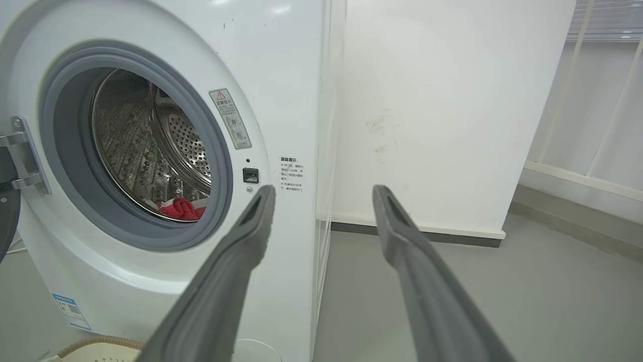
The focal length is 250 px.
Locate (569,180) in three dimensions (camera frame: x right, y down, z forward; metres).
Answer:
(1.287, 0.011, 1.225)

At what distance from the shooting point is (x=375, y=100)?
2.791 feet

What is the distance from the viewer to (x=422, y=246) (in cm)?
7.9

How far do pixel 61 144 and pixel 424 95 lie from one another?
3.002 feet

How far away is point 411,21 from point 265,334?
91.0 cm

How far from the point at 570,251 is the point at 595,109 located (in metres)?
0.68

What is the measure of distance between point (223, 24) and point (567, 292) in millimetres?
1178

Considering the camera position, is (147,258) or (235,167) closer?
(235,167)

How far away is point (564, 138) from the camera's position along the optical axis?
1170 millimetres

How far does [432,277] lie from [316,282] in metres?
0.43

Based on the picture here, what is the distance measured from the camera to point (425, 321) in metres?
0.06

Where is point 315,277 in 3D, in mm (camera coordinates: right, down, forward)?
(-8, 179, 450)

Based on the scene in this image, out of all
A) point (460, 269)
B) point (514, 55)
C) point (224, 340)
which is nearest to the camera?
point (224, 340)

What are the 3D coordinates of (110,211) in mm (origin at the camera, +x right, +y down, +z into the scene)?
(-399, 63, 460)

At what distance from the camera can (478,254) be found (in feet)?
3.09

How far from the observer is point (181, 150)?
2.477ft

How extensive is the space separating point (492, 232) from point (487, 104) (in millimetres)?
488

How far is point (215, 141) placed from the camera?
34.7 centimetres

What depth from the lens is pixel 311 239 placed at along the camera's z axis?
1.207 ft

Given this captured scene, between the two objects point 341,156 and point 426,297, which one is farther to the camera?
point 341,156

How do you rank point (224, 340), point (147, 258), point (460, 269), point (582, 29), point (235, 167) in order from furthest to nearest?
point (582, 29)
point (460, 269)
point (147, 258)
point (235, 167)
point (224, 340)

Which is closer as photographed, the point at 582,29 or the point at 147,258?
the point at 147,258

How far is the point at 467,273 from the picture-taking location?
0.85 meters
